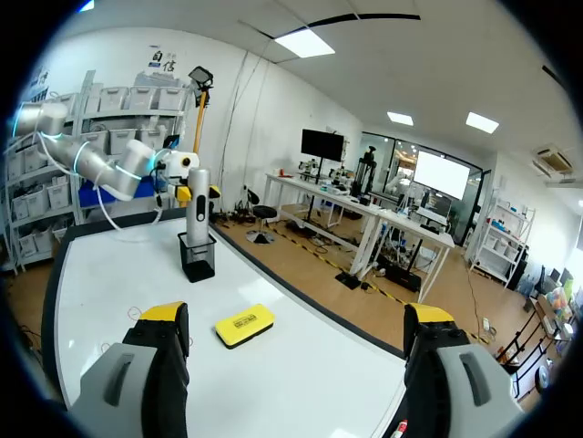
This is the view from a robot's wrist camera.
does the point at 335,230 sit closer to the lens than the point at 412,157 does
Yep.
So how far away from us is the point at 178,248 in this picture? [feet]
Around 1.6 feet.
Which is the far one, the point at 417,247 or the point at 308,88?
The point at 308,88.
If I drew a straight line from the point at 420,294 to the point at 308,88, how long would it be? [feet]
Around 12.8 feet.
What depth does the camera see the point at 297,120 at? [feet]
Around 10.8 feet.
